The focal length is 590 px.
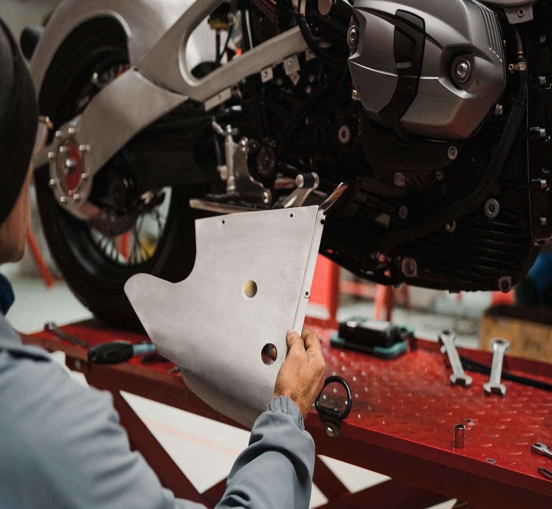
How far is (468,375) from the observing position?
145cm

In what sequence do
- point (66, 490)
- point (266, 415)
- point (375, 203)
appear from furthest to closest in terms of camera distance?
point (375, 203) → point (266, 415) → point (66, 490)

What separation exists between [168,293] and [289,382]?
0.45 metres

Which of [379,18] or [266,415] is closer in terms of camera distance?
[266,415]

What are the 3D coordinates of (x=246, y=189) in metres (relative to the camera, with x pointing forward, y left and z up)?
(1.48, 0.07, 0.16)

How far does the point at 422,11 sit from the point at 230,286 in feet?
2.01

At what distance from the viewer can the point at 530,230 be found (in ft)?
3.69

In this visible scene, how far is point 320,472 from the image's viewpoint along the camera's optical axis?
1.71 metres

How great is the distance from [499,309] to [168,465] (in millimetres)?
1796

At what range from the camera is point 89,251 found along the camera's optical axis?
78.3 inches

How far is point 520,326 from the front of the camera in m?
2.55

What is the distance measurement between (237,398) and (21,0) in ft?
15.2

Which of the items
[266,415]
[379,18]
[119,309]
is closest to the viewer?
[266,415]

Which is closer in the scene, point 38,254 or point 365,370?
point 365,370

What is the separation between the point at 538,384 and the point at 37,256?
439cm

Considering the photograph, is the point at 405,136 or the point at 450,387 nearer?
the point at 405,136

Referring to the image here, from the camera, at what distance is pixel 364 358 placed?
5.15ft

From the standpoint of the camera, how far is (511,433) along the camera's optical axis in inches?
44.0

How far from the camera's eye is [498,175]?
1.10 metres

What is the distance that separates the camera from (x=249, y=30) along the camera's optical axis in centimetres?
145

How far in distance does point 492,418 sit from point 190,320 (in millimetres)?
649

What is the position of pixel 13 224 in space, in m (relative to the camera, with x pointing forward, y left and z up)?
(0.62, 0.28, 0.03)

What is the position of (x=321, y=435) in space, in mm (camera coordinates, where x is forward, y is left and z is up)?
(1191, -92, -370)
